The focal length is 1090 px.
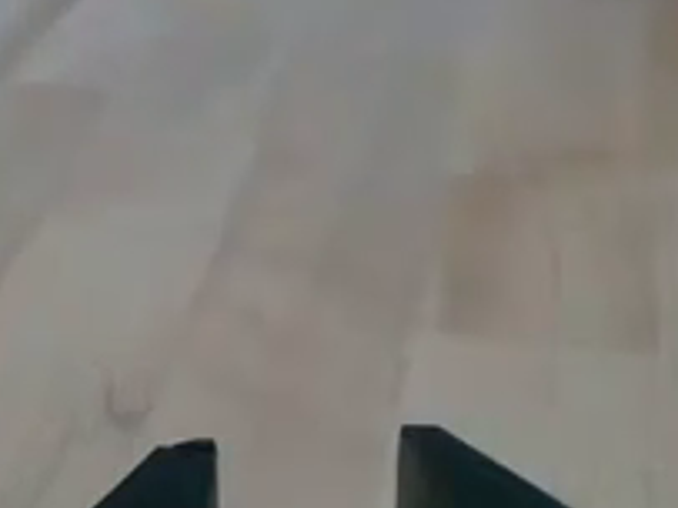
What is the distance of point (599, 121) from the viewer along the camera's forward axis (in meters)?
0.277

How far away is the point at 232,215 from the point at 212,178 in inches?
0.60

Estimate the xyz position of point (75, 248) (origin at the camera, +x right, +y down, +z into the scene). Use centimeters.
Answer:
(-6.2, -0.1, 24.8)

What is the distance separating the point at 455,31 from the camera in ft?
1.020

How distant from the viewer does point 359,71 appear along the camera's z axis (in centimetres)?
29.9

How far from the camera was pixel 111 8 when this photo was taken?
33.2cm

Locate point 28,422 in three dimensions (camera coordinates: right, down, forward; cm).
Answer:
(-6.2, 3.4, 21.0)

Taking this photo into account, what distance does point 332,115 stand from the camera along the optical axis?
0.284 meters

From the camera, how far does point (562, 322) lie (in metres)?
0.226

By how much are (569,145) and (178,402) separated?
0.117 m

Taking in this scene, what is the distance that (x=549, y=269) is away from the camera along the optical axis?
23.8 centimetres

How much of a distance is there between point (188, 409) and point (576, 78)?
0.142 m

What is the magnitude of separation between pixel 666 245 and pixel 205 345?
0.331ft

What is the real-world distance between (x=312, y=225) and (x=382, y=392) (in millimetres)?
53

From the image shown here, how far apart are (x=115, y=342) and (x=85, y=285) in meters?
0.020

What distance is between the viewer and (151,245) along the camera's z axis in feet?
0.815

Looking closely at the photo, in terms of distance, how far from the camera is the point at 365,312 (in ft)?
0.755

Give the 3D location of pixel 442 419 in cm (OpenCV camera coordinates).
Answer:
(1.9, 3.1, 20.8)
